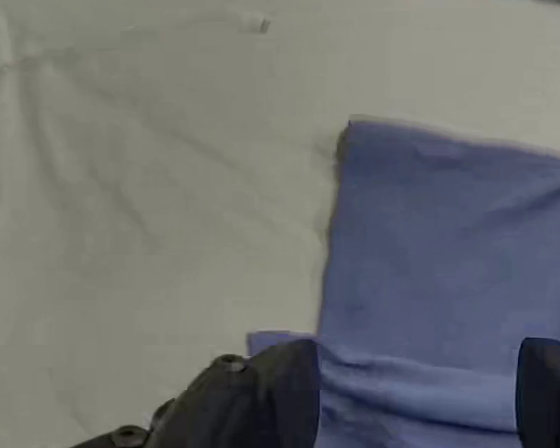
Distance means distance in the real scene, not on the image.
[INFO] the spot at 437,423 → the spot at 324,189 length: 17.1 cm
[INFO] the spot at 483,32 farther than the spot at 64,94 by: 10.8 cm
[INFO] the spot at 324,189 depth (from camera): 28.5 cm
[INFO] the spot at 501,345 depth: 20.6 cm
[INFO] range the spot at 190,241 to the spot at 64,94: 22.6 cm
[INFO] the spot at 437,423 or the spot at 190,241 nearer camera: the spot at 437,423
[INFO] spatial distance the spot at 329,121 to the spot at 501,345: 22.3 cm
[INFO] the spot at 329,121 z-depth: 33.0 cm
